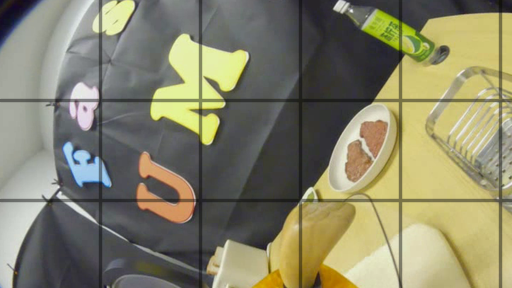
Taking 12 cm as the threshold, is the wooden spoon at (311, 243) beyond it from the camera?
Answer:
no
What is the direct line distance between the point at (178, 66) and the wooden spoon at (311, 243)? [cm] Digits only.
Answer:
74.3
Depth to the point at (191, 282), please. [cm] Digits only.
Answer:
32.6
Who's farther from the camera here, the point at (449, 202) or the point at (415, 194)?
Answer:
point at (415, 194)
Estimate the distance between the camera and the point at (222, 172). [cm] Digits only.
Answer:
77.3
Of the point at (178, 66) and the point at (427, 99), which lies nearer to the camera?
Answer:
point at (427, 99)
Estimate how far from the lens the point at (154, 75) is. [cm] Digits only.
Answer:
71.4
